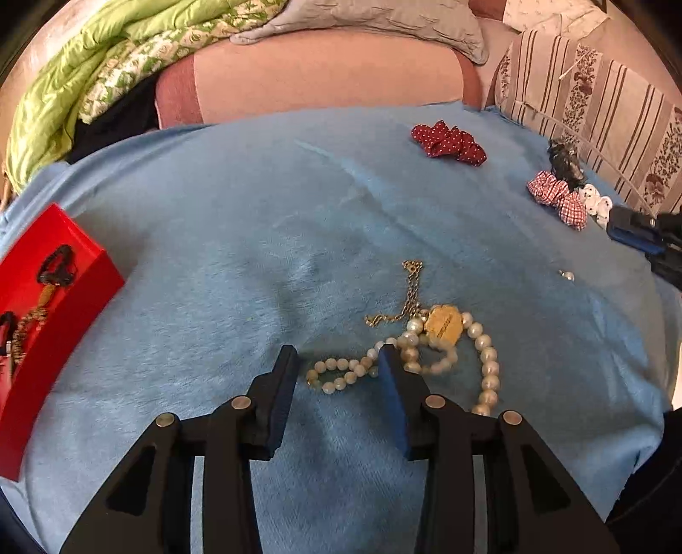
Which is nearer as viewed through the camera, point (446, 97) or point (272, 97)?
point (272, 97)

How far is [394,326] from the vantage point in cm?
14.1

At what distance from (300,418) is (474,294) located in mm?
130

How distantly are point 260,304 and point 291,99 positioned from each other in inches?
18.16

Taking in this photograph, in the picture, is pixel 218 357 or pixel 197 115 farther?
pixel 197 115

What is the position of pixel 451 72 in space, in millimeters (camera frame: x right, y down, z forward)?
(283, -535, 450)

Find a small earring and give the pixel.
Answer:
(567,276)

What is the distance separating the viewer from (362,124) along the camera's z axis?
1.128ft

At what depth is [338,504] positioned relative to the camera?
0.08m

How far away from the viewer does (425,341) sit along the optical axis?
0.13 metres

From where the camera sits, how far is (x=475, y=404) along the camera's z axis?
0.361ft

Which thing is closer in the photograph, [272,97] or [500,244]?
[500,244]

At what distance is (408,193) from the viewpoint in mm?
224

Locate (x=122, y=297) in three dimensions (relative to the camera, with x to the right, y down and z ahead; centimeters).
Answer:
(-15.6, 0.9, 14.1)

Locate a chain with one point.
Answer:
(409, 294)

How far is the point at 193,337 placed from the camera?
12.9cm

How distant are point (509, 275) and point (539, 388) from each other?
0.09 m

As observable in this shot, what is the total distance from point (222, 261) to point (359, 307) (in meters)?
0.10

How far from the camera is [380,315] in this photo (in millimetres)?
145

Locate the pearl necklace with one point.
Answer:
(426, 354)

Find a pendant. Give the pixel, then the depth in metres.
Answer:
[443,326], 0.134 metres

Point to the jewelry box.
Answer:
(56,298)
